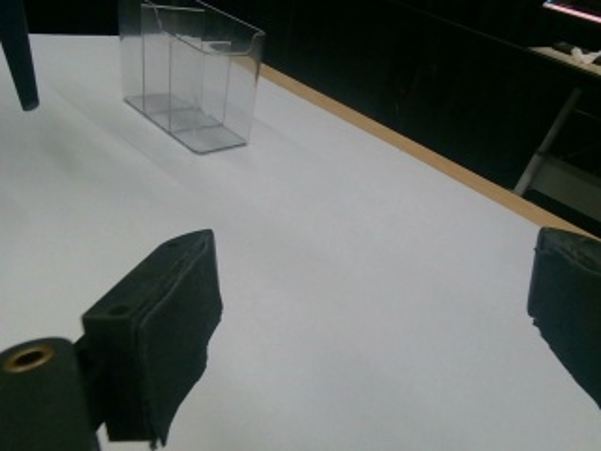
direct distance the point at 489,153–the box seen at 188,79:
1594mm
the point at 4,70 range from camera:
409mm
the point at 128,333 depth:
63mm
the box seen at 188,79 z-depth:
328mm
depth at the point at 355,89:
1640mm
